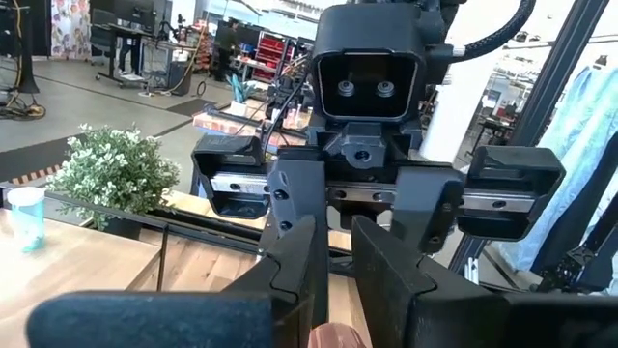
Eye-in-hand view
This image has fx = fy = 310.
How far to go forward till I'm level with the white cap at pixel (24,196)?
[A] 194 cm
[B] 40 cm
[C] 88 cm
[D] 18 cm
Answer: [D] 18 cm
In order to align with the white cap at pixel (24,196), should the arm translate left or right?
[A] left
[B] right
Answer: [A] left
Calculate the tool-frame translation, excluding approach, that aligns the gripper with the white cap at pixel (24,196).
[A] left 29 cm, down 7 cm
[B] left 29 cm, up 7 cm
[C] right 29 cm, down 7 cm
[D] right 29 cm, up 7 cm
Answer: [A] left 29 cm, down 7 cm
